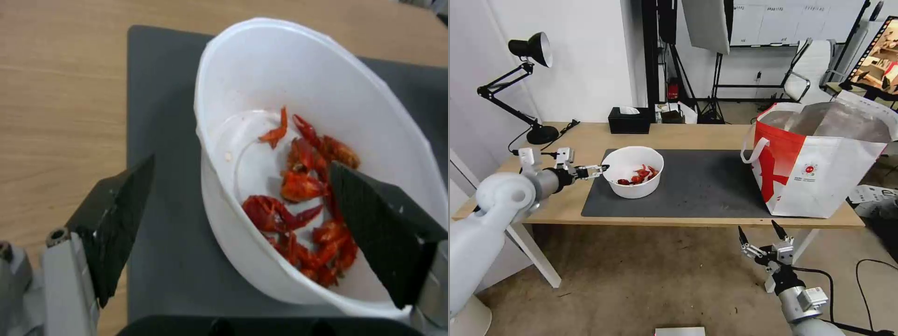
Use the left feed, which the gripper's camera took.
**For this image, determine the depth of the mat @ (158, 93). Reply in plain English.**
The estimated depth of the mat @ (158, 93) from the camera is 0.305 m.

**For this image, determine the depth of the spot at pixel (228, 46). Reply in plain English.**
The estimated depth of the spot at pixel (228, 46) from the camera is 0.233 m.

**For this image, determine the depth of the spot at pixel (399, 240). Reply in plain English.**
The estimated depth of the spot at pixel (399, 240) from the camera is 0.078 m.

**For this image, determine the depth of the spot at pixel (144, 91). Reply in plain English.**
The estimated depth of the spot at pixel (144, 91) from the camera is 0.301 m.

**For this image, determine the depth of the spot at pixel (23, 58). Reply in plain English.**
The estimated depth of the spot at pixel (23, 58) from the camera is 0.273 m.

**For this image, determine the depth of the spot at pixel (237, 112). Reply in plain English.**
The estimated depth of the spot at pixel (237, 112) from the camera is 0.282 m.

